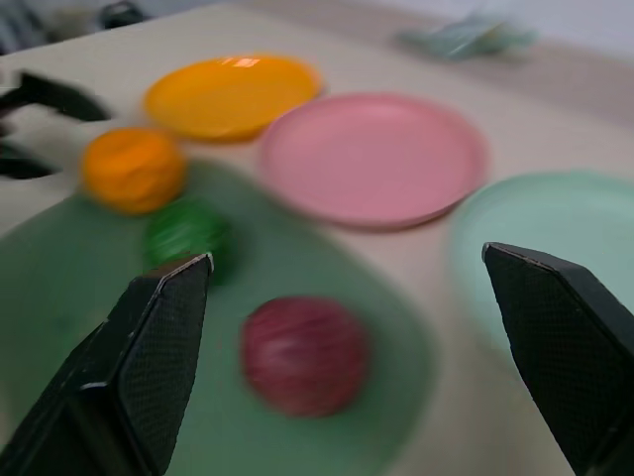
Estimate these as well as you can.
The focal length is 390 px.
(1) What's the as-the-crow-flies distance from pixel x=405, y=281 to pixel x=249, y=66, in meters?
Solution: 0.379 meters
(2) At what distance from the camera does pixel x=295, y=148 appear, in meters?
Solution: 0.373 meters
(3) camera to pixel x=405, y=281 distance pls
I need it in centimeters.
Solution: 25.5 centimeters
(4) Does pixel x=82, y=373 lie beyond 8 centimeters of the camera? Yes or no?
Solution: no
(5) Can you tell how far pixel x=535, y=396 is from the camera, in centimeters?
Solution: 7.8 centimeters
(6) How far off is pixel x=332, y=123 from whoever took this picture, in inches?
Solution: 15.8 inches
